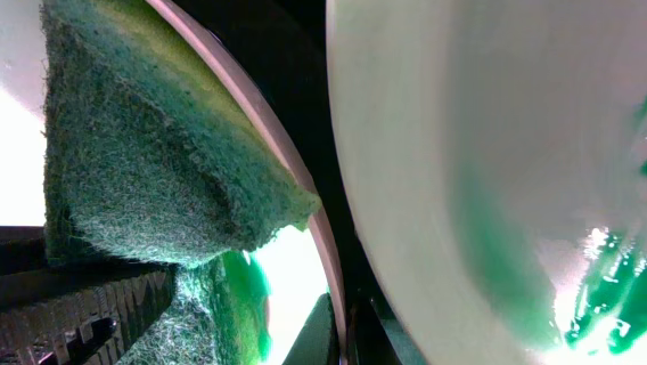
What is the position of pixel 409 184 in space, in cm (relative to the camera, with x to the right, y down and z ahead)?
(1.5, 0.0, 6.3)

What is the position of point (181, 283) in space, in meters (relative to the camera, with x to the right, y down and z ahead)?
(-0.035, 0.025, 0.092)

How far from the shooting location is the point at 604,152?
54mm

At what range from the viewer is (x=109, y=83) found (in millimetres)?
55

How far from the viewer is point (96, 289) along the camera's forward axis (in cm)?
6.8

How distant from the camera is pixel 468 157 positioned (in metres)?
0.061

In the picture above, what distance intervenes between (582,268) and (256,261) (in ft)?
0.227

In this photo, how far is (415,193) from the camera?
64mm

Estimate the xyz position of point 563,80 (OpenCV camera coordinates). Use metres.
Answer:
(0.035, -0.015, 0.052)

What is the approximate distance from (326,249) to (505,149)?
0.038 metres

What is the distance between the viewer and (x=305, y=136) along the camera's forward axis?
7.5 cm

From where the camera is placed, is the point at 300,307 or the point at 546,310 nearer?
the point at 546,310

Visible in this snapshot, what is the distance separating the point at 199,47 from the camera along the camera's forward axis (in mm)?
65

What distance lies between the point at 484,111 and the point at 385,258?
1.15 inches

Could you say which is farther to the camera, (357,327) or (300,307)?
(300,307)

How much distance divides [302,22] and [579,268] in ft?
0.221

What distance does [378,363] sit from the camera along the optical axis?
0.195 ft

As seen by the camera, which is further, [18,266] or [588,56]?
[18,266]

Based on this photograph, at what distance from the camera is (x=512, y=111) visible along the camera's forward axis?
5.6 centimetres

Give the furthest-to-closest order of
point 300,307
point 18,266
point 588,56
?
1. point 300,307
2. point 18,266
3. point 588,56

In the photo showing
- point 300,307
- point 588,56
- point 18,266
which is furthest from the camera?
point 300,307
